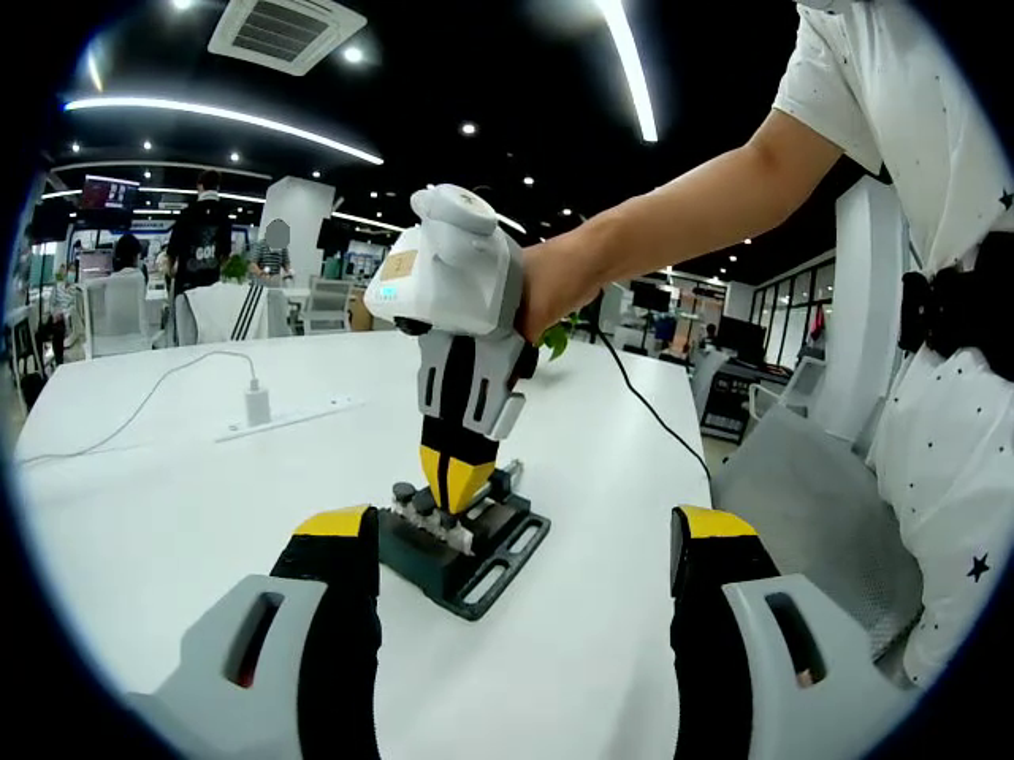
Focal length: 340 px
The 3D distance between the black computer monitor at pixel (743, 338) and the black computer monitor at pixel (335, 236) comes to 491 centimetres.
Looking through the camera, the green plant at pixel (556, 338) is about 89 centimetres away.
